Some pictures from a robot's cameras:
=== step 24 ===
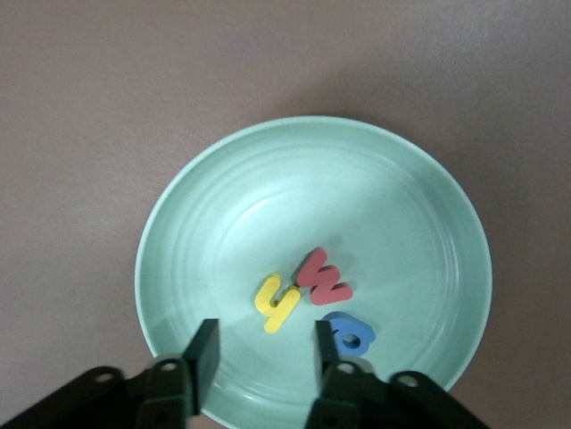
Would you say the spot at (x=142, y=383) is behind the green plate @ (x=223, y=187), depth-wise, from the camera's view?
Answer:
No
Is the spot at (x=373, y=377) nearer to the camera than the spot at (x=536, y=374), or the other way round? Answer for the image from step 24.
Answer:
The spot at (x=373, y=377)
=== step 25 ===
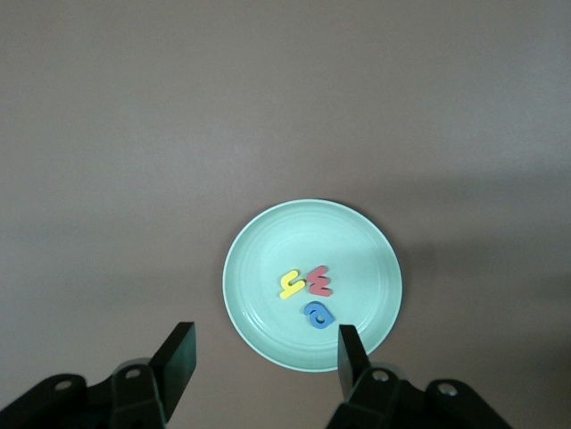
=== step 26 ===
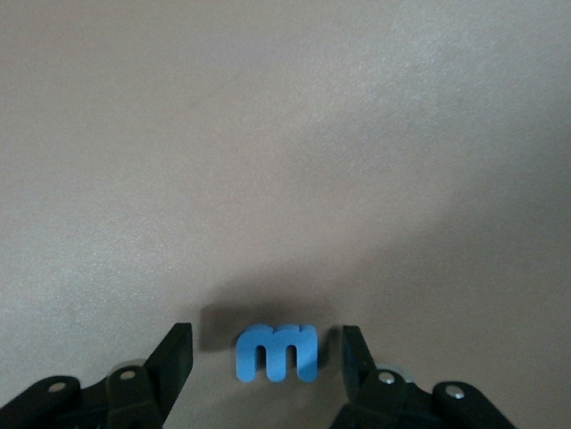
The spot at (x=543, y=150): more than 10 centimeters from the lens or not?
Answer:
Yes
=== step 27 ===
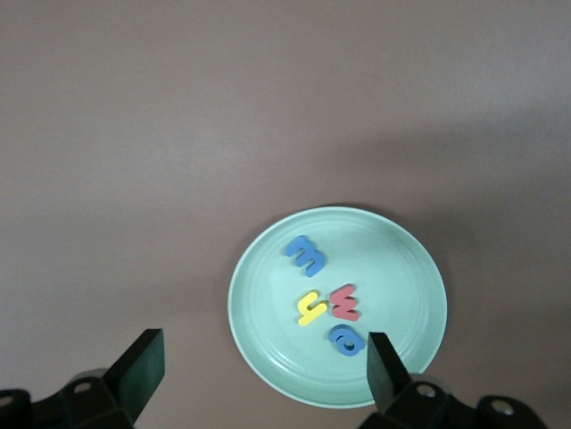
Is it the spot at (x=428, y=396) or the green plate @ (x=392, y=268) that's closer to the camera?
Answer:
The spot at (x=428, y=396)
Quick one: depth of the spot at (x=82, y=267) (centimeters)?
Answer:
36.6 centimeters
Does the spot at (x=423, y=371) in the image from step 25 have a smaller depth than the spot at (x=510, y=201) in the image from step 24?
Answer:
No
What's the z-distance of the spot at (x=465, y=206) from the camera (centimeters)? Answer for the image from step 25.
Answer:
38.2 centimeters
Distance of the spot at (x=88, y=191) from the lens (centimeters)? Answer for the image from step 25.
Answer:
42.9 centimeters
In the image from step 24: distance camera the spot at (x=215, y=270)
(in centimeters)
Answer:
21.6 centimeters
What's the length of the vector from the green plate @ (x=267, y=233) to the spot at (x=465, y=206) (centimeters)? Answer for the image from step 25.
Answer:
22.3 centimeters
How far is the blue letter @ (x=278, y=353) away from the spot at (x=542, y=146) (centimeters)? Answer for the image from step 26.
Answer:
14.9 centimeters
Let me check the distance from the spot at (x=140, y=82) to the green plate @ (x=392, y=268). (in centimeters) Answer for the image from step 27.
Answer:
29.5 centimeters
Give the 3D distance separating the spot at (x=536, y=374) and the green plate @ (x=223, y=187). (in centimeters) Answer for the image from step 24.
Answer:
23.7 centimeters
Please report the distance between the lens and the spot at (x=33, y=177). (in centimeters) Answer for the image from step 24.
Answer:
21.1 centimeters
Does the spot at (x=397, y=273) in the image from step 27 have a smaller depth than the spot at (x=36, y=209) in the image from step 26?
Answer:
No
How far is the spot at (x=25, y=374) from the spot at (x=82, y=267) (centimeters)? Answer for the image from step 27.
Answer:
15.9 centimeters
